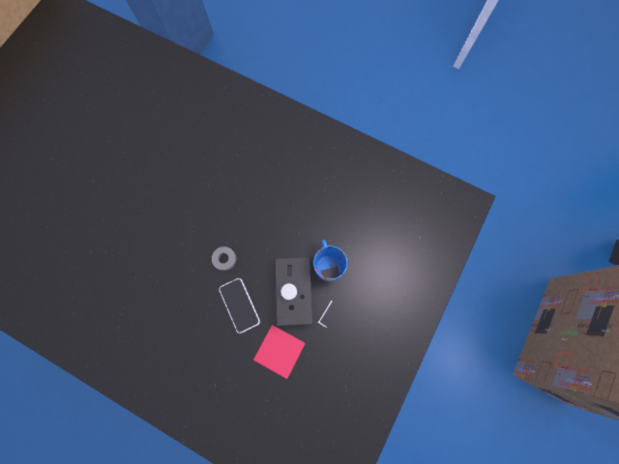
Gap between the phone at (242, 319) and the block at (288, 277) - 53 millimeters
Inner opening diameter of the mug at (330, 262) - 88 millimeters
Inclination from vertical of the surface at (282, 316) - 89 degrees
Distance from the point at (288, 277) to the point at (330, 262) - 137 millimeters
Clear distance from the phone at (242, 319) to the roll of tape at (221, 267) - 36 millimeters
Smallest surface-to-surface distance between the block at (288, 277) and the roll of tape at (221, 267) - 121 millimeters
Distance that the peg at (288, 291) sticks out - 18 millimeters
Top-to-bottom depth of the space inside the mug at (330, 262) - 103 millimeters
